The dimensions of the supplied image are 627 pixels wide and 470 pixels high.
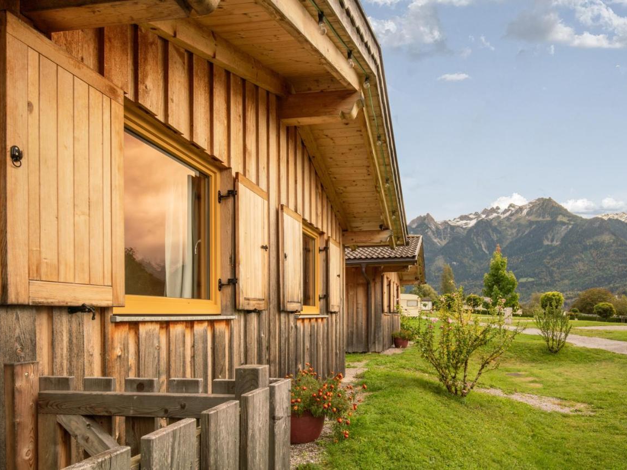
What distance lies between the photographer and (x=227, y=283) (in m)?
4.66

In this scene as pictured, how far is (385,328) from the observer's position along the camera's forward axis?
651 inches

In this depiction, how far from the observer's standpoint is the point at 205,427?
1.54 metres

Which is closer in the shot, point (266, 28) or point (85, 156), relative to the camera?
point (85, 156)

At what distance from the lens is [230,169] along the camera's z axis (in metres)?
4.75

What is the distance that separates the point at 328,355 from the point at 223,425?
288 inches

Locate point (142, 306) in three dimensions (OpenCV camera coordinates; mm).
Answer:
(-1041, 433, 3429)

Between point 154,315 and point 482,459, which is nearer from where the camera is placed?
point 154,315

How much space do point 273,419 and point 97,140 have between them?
66.4 inches

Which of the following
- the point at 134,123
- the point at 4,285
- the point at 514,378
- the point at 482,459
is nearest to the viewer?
the point at 4,285

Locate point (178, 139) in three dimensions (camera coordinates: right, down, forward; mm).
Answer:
(-950, -670, 3960)

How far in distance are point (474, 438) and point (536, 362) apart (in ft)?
32.5

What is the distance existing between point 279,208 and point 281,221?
15cm

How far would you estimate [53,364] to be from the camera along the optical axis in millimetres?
2459

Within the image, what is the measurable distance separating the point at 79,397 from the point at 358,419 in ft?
15.6

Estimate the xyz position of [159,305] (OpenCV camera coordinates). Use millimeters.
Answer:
(-990, 454, 3623)

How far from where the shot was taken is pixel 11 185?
7.24 ft

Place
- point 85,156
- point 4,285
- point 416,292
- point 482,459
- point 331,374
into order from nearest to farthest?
point 4,285 → point 85,156 → point 482,459 → point 331,374 → point 416,292

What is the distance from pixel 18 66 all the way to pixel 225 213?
8.28ft

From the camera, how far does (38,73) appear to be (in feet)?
7.84

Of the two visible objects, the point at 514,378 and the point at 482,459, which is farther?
the point at 514,378

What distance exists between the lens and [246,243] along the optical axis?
4.89 meters

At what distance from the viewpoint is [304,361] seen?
715 cm
